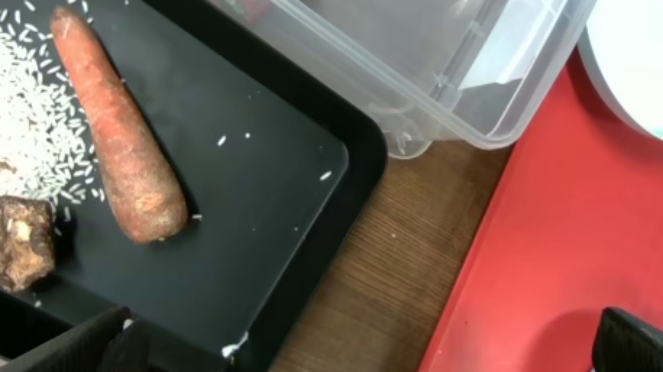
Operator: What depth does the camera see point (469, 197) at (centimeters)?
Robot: 32.7 cm
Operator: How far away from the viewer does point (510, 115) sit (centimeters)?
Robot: 21.9 cm
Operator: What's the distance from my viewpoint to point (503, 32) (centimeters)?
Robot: 28.0 cm
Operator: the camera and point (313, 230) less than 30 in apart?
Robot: yes
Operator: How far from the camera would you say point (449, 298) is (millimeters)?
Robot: 322 mm
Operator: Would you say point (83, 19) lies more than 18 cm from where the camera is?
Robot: yes
